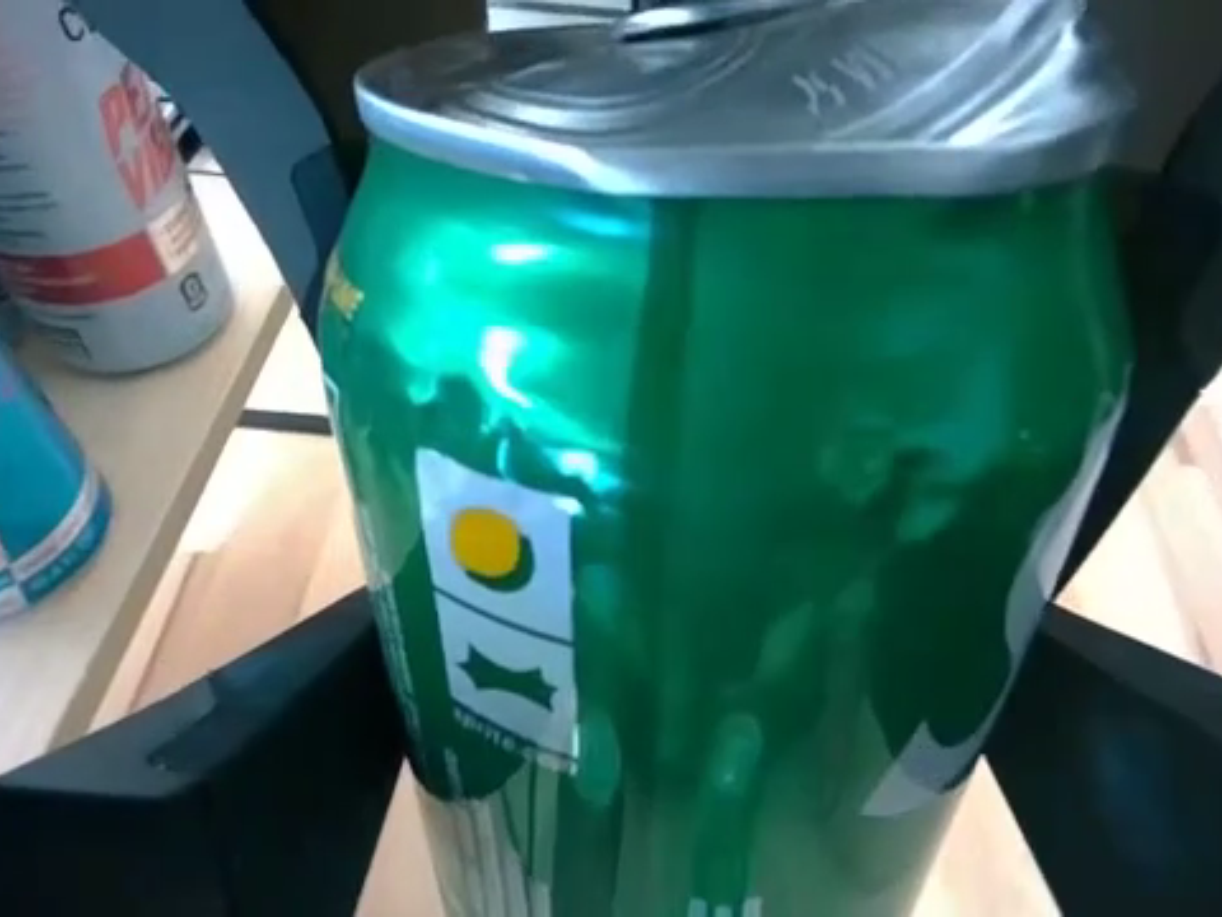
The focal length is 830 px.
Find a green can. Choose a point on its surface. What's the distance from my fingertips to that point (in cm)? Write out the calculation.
Where the fingertips would meet: at (692, 610), depth ~ 11.0 cm
Green can: at (737, 510), depth ~ 5.6 cm
Ahead = object depth - fingertip depth = 5.6 - 11.0 = -5.4 cm
Right of the fingertips ~ -0.2 cm
Down from the fingertips ~ -1.6 cm
Distance = sqrt(ahead**2 + right**2 + down**2) = sqrt((-5.4)**2 + (-0.2)**2 + (-1.6)**2) = 5.6 cm
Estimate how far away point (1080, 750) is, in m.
0.080
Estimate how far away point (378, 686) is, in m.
0.087
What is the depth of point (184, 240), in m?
0.236
